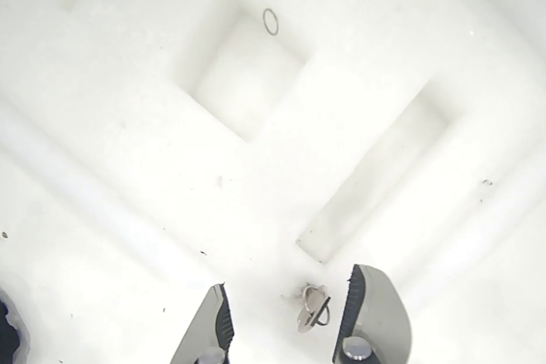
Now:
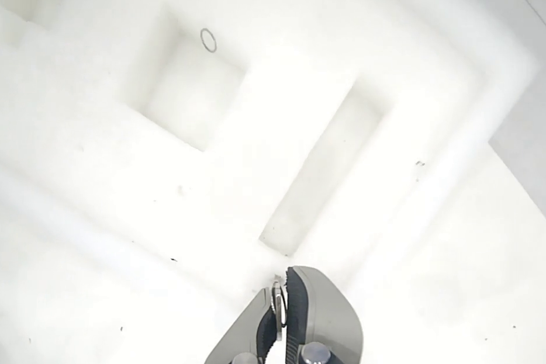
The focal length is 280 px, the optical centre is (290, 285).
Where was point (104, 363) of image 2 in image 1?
[144, 345]
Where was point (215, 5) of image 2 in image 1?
out of view
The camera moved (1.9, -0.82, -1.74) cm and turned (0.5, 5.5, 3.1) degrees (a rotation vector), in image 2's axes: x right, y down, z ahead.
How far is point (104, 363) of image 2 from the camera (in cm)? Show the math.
In image 1: (144, 345)
Lens distortion: small
With the camera's turn undone = (144, 345) rotated by (-0.5, -5.5, -3.1) degrees = (111, 360)
Parallax in x = 111 − 104 = 7 px, too small to triangulate
Depth ≈ 21.9 cm
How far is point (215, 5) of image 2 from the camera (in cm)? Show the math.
In image 1: out of view, so can't triangulate
Depth ≈ 12.5 cm
